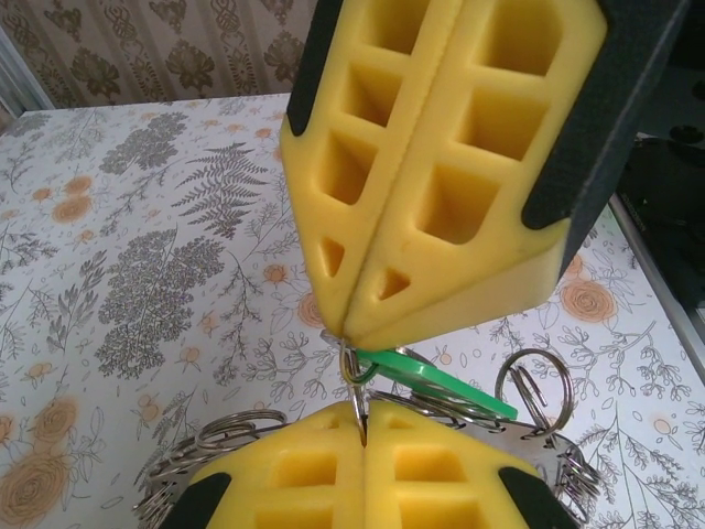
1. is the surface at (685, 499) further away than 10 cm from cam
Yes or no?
yes
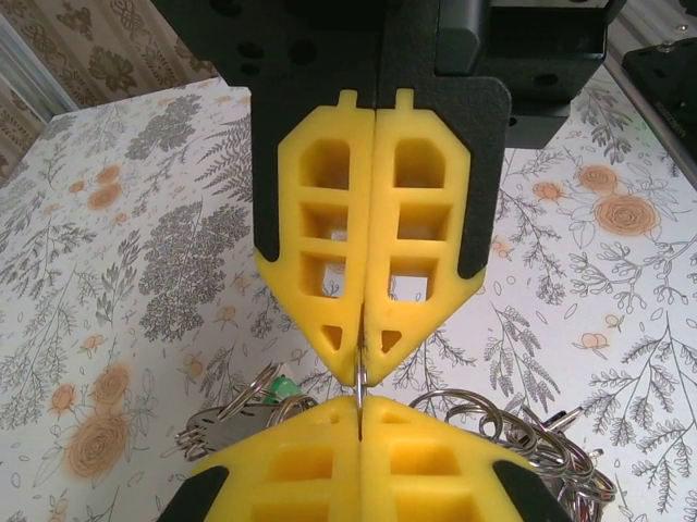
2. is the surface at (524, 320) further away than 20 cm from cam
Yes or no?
yes
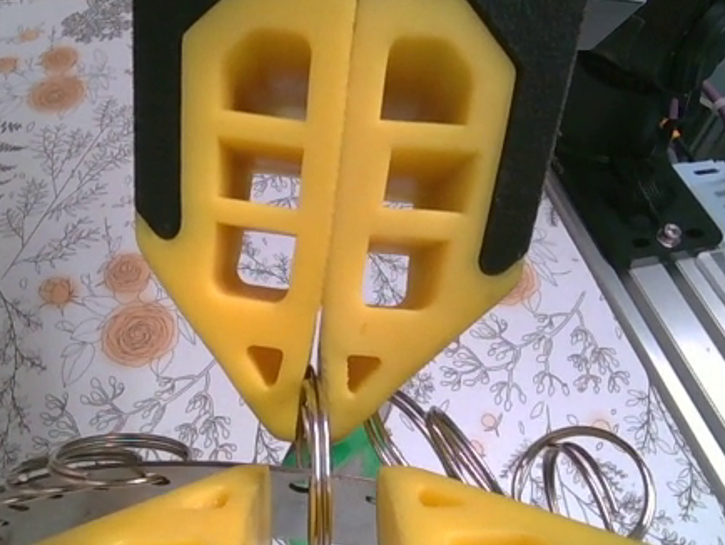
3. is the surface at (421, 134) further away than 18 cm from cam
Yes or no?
no
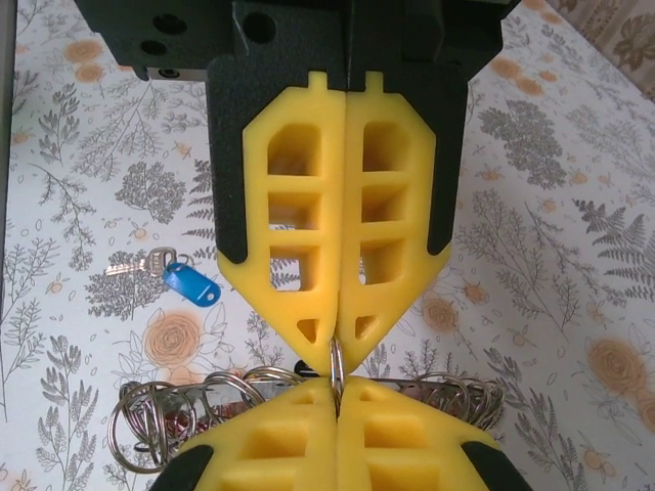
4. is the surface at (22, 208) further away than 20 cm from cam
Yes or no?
yes
